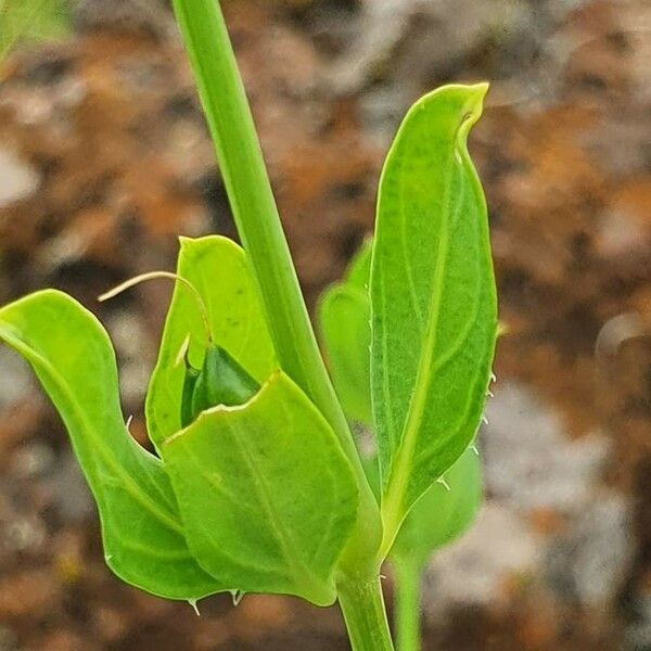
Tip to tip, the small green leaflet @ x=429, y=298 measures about two centimetres.
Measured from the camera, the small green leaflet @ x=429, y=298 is seven centimetres away.
